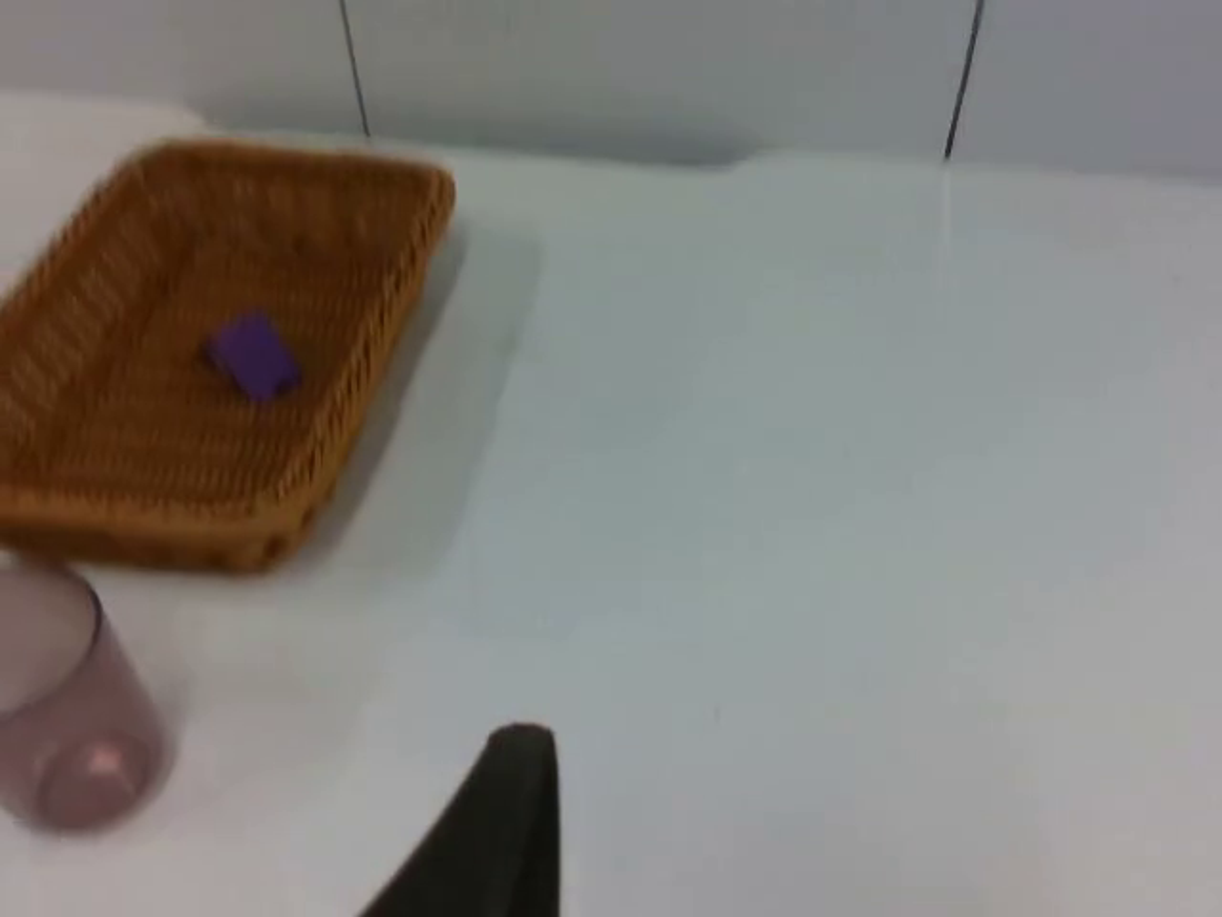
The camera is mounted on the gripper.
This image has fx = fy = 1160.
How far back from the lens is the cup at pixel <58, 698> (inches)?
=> 16.0
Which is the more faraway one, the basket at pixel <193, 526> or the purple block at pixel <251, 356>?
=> purple block
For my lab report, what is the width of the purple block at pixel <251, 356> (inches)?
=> 1.4
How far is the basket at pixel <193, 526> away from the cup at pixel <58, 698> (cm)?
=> 11.1
